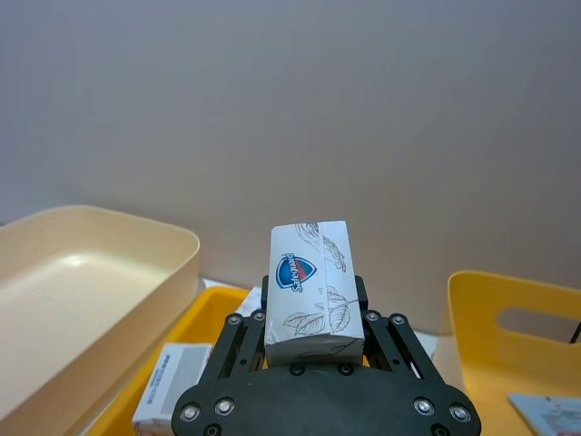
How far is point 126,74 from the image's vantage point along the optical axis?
0.408 m

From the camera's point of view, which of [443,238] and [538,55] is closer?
[538,55]

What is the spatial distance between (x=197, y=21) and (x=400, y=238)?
0.311m

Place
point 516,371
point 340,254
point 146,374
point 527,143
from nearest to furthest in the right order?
point 340,254 → point 146,374 → point 527,143 → point 516,371

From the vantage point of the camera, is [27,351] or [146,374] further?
[27,351]

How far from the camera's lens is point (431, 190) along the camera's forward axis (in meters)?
0.361

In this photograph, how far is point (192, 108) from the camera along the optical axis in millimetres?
400

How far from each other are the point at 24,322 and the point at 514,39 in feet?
1.861

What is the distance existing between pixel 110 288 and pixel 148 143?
195 mm

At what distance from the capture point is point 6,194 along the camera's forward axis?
56.3 cm

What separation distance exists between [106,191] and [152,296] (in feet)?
0.728

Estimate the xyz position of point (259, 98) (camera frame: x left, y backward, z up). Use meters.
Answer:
(0.035, -0.373, 0.125)

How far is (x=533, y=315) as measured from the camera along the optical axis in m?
0.372

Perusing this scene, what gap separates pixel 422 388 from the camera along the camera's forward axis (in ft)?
0.368

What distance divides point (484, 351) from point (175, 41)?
1.499 feet

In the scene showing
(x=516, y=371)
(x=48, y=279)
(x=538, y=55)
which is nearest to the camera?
(x=538, y=55)

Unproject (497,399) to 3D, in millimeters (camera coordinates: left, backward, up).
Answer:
(-203, -350, -180)

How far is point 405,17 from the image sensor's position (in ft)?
1.011

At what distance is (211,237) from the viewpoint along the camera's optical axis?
1.540 feet

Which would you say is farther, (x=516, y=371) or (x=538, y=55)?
(x=516, y=371)

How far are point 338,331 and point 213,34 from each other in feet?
1.124

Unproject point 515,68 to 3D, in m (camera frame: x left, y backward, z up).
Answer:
(-0.190, -0.300, 0.127)

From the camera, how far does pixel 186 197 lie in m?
0.455
